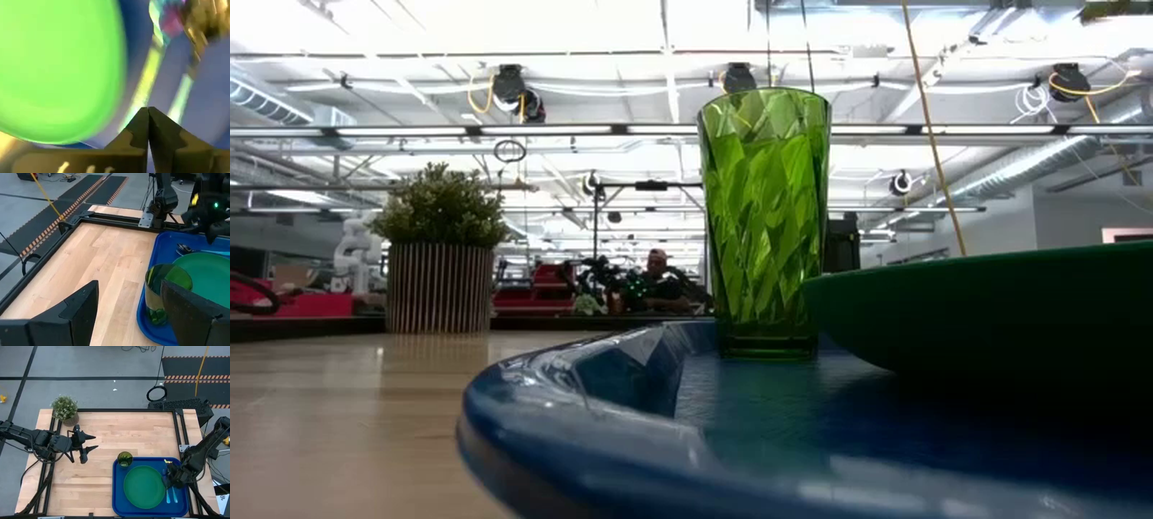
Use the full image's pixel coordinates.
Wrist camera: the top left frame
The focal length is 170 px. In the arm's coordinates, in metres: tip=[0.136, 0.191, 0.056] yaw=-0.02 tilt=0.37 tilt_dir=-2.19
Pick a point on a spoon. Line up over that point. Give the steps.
Spoon: at (208, 15)
Spot straight below the gripper: (155, 65)
Gap right in the image ≈ 0.033 m
Gap up in the image ≈ 0.047 m
Image right, in the arm's axes = (cos(yaw), sin(yaw)) = (cos(-0.02), sin(-0.02)) = (1.000, -0.020)
Image up, in the arm's axes = (-sin(yaw), cos(yaw)) = (0.020, 1.000)
Move = gap right * image right + gap up * image up = 0.033 * (1.000, -0.020) + 0.047 * (0.020, 1.000) = (0.034, 0.046) m
Goal = tip + move = (0.136, 0.191) + (0.034, 0.046) = (0.170, 0.237) m
Length of the move = sqrt(0.034^2 + 0.046^2) = 0.057 m
Already lined up (within 0.02 m)? 0.057 >= 0.02, so no
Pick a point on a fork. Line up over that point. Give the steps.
Fork: at (144, 84)
Spot straight below the gripper: (155, 65)
Gap right in the image ≈ -0.009 m
Gap up in the image ≈ -0.021 m
Image right, in the arm's axes = (cos(yaw), sin(yaw)) = (cos(-0.02), sin(-0.02)) = (1.000, -0.020)
Image up, in the arm's axes = (-sin(yaw), cos(yaw)) = (0.020, 1.000)
Move = gap right * image right + gap up * image up = -0.009 * (1.000, -0.020) + (-0.021) * (0.020, 1.000) = (-0.009, -0.021) m
Goal = tip + move = (0.136, 0.191) + (-0.009, -0.021) = (0.127, 0.170) m
Length of the move = sqrt((-0.009)^2 + (-0.021)^2) = 0.023 m
Already lined up (within 0.02 m)? 0.023 >= 0.02, so no
